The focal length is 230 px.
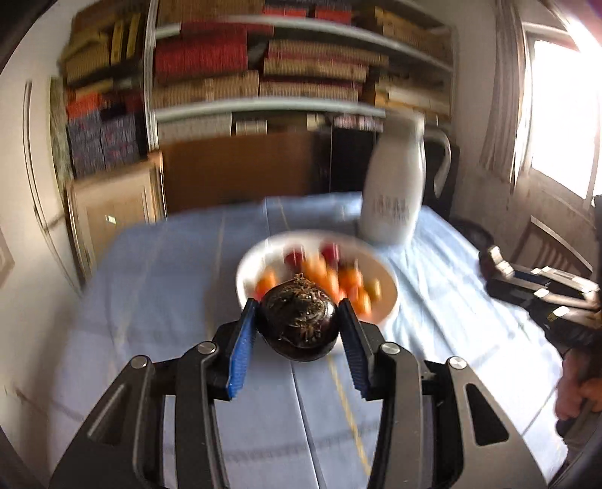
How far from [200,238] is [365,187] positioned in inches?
15.32

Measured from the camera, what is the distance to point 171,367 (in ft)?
0.233

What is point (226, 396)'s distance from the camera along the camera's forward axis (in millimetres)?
63

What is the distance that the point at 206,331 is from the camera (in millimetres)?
300

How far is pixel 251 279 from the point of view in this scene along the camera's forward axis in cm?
36.8

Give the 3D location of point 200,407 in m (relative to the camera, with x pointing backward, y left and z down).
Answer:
(-0.049, 0.027, 0.045)

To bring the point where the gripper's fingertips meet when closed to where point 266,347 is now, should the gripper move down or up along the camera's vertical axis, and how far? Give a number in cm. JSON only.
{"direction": "down", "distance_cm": 9.9}

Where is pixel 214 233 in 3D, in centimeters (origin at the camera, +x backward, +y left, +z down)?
(-51.6, 19.4, -3.3)

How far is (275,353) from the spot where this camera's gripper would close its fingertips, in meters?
0.184

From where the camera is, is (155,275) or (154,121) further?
(154,121)

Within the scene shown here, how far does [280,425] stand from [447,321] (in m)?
0.303

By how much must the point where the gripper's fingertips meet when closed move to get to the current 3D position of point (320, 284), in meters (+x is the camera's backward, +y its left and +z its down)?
(-0.204, -0.033, 0.019)

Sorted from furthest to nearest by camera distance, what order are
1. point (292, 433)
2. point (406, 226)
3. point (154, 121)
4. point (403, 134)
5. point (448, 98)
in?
point (448, 98) > point (154, 121) > point (406, 226) > point (403, 134) > point (292, 433)

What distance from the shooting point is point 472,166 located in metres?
1.154

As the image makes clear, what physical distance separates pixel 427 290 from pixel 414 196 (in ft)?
0.637

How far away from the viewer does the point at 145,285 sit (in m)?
0.360

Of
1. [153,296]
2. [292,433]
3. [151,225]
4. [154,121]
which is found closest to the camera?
[292,433]

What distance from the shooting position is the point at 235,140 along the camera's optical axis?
3.308ft

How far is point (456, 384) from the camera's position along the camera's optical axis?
52 millimetres

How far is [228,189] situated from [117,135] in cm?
74.0

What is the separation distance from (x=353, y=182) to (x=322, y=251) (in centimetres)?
89.2

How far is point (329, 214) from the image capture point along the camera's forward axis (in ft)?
1.996

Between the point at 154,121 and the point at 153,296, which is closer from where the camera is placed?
the point at 153,296

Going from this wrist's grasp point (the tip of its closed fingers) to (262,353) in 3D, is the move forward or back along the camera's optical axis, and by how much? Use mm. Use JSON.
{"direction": "forward", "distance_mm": 149}

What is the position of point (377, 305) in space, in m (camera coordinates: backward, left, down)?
(-0.339, -0.126, 0.090)

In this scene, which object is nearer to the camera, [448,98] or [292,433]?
[292,433]

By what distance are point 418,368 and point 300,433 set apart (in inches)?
8.20
